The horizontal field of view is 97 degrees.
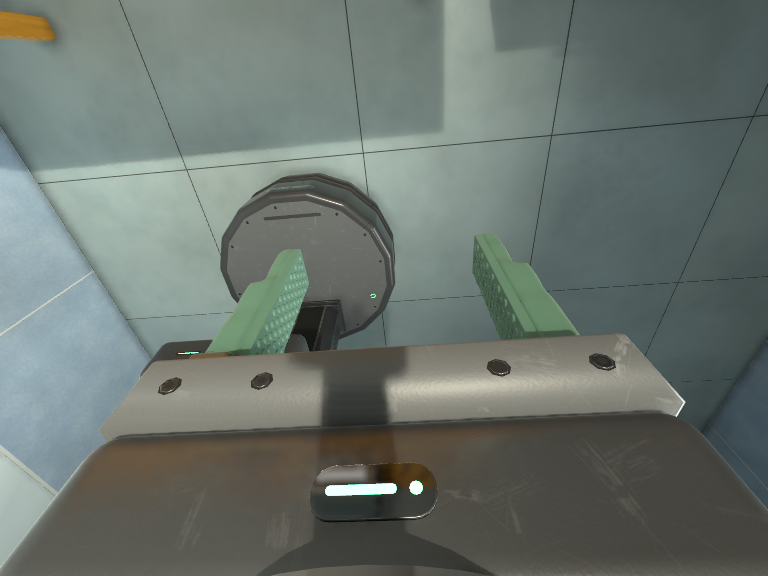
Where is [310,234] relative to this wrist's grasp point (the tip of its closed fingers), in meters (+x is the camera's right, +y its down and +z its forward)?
(-0.217, -0.143, 0.825)

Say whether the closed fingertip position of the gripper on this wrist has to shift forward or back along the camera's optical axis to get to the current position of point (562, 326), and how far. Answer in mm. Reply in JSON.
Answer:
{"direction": "back", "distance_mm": 66}

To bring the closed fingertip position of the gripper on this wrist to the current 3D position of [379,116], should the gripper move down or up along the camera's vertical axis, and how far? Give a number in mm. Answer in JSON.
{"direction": "up", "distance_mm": 516}

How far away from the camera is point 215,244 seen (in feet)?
4.225

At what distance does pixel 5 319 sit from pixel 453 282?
149.7 centimetres

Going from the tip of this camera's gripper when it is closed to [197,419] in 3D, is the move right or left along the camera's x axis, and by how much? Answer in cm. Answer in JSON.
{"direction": "left", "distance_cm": 3.8}

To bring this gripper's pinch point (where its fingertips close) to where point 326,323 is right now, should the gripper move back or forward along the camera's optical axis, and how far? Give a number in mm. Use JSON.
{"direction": "forward", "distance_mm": 869}

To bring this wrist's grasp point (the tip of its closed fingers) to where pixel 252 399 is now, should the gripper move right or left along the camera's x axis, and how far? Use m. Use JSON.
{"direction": "left", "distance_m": 0.029}

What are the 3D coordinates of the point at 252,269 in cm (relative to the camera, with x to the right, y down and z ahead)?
(-41.2, -5.8, 105.5)

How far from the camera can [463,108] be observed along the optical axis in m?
1.027

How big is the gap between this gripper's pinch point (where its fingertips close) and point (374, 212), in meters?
0.914

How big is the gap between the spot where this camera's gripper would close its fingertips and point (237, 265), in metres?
0.998

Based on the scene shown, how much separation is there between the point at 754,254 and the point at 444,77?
1.358 m

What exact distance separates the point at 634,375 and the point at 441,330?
4.807 ft

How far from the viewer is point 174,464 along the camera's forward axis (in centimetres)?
5.8

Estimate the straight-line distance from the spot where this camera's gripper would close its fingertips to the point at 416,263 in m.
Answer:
1.168

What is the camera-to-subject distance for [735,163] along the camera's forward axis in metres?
1.103

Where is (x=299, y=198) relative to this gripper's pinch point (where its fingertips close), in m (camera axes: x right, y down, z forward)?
(-0.235, -0.234, 0.768)

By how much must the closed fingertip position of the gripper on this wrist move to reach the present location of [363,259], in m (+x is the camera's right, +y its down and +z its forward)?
(-0.065, -0.074, 0.868)

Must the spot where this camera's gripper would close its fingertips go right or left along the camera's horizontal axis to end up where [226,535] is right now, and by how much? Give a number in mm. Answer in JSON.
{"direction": "left", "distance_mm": 24}
